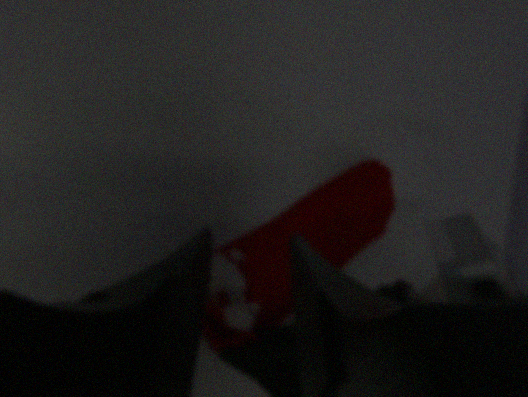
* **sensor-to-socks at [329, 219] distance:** 28.3 cm.
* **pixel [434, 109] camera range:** 37.3 cm.
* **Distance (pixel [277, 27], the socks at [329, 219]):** 15.9 cm.
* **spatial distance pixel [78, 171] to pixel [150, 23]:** 9.3 cm.
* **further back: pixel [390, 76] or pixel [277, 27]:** Pixel [390, 76].
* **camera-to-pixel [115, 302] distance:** 6.9 cm.
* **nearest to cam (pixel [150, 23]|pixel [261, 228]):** Pixel [150, 23].
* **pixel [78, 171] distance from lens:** 17.1 cm.
